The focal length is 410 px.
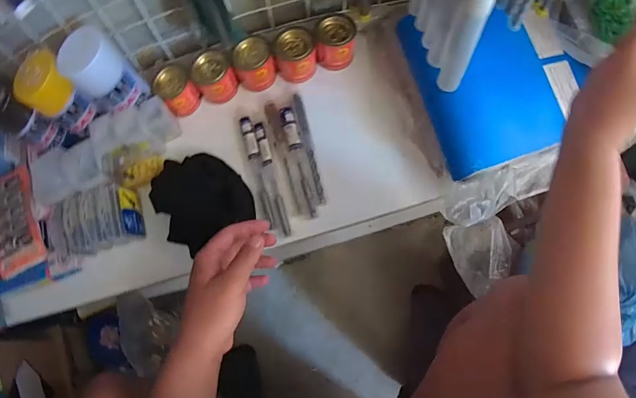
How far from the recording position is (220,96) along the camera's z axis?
0.54m

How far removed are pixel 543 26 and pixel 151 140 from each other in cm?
56.7

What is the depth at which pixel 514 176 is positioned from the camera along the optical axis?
0.49 m

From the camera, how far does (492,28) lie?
474 millimetres

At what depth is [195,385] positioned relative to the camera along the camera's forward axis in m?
0.35

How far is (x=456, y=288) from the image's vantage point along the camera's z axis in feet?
2.82

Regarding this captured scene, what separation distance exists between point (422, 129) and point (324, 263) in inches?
17.27

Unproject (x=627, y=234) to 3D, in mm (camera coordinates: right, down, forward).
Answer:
(553, 63, 576)

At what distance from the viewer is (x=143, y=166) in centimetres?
52.0

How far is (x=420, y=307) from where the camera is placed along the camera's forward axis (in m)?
0.84

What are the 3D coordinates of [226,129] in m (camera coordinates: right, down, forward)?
(-0.127, -0.095, 0.544)

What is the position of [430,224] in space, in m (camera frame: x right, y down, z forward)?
(0.256, 0.059, 0.903)

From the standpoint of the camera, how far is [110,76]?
412 mm

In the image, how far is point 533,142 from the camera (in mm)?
467
